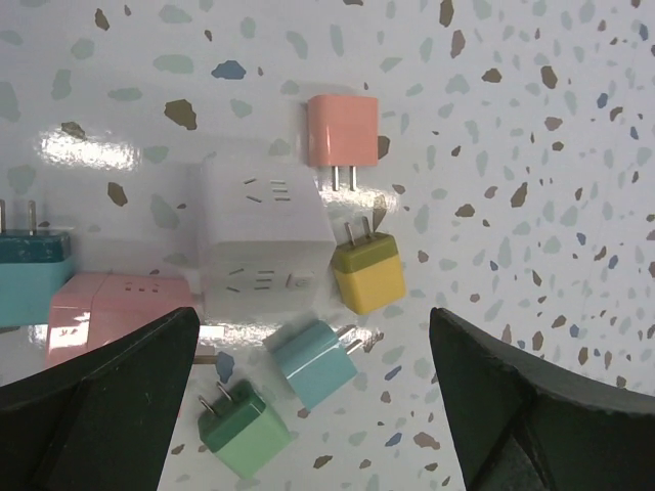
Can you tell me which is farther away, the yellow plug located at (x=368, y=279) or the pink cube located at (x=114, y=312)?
The yellow plug.
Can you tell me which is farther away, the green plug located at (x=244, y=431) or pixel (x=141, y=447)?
The green plug located at (x=244, y=431).
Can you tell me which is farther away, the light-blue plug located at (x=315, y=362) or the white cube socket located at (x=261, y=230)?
The light-blue plug.
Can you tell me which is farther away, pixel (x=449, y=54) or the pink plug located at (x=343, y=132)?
Pixel (x=449, y=54).
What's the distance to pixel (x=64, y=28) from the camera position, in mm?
203 mm.
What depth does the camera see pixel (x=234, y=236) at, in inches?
6.8 in.
